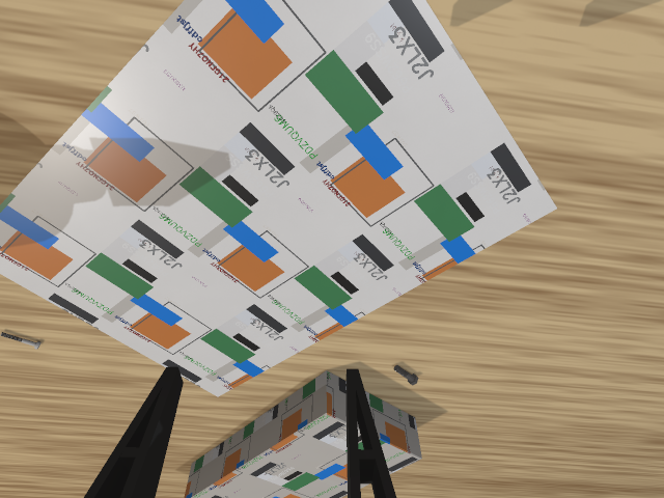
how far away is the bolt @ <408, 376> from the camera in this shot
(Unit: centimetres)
About 37cm from the camera.

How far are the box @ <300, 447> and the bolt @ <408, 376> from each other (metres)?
approx 0.10m

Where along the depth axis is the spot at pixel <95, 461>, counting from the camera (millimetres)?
459mm or so.

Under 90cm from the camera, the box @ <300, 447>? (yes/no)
yes

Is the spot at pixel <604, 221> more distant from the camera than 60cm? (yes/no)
no

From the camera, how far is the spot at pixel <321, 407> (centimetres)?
The spot at pixel <321, 407> sits about 35cm away.

